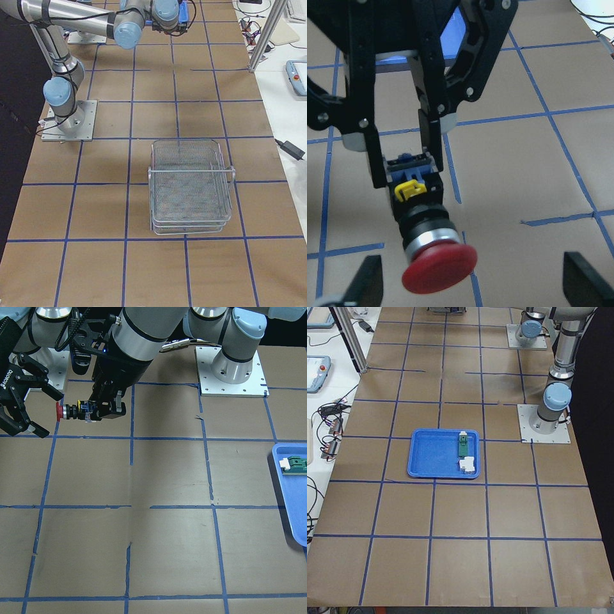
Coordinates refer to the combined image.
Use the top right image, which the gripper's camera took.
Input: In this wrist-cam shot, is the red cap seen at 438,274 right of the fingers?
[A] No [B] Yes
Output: [A]
